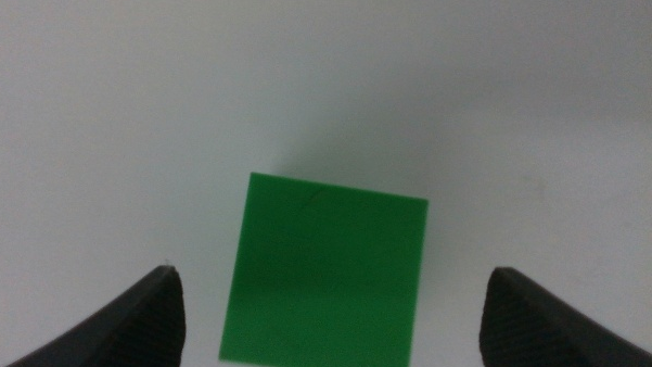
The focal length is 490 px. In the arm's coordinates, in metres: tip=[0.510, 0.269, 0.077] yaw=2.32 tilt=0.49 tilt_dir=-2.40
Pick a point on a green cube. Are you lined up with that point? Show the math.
Green cube: pixel (322, 302)
Going straight down, the gripper lands at: (329, 299)
Error right in the picture ≈ -0.002 m
Error up in the picture ≈ -0.001 m
Picture right, in the arm's axes = (cos(yaw), sin(yaw)) = (cos(2.32), sin(2.32)) = (-0.681, 0.732)
Picture up, in the arm's axes = (-sin(yaw), cos(yaw)) = (-0.732, -0.681)
Move = error right × picture right + error up × picture up = -0.002 × (-0.681, 0.732) + (-0.001) × (-0.732, -0.681) = (0.002, -0.001) m
New position = tip + move = (0.510, 0.269) + (0.002, -0.001) = (0.512, 0.268) m
Distance to move = √(0.002² + (-0.001)²) = 0.002 m
Lined up (within 0.02 m)? 0.002 < 0.02, so yes
